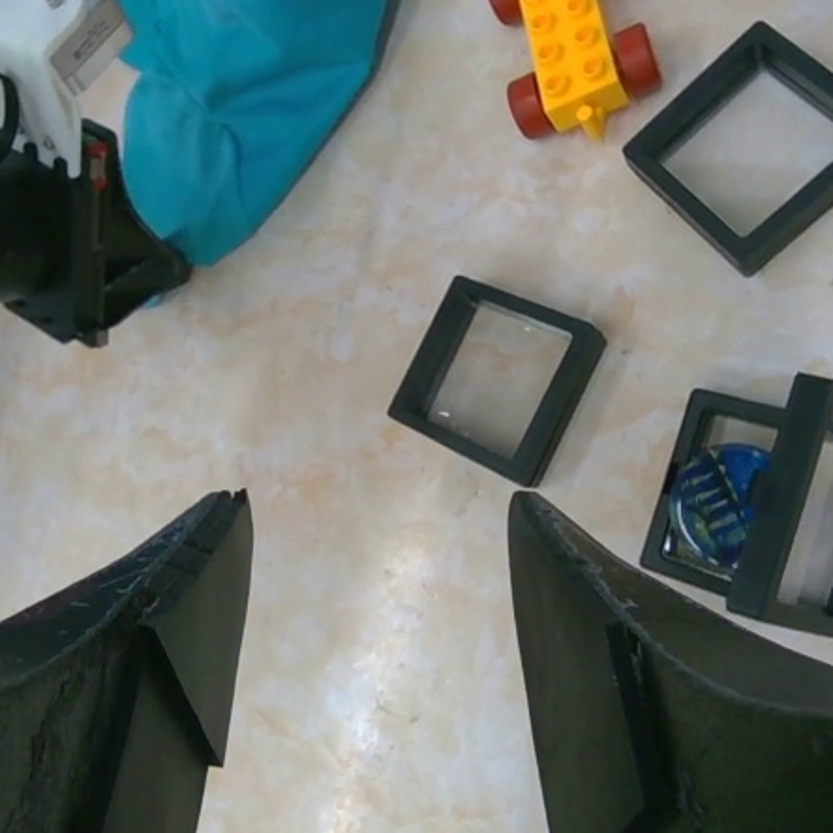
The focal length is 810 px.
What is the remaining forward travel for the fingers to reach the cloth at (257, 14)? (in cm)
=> 31.7 centimeters
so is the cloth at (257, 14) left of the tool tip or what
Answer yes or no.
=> yes
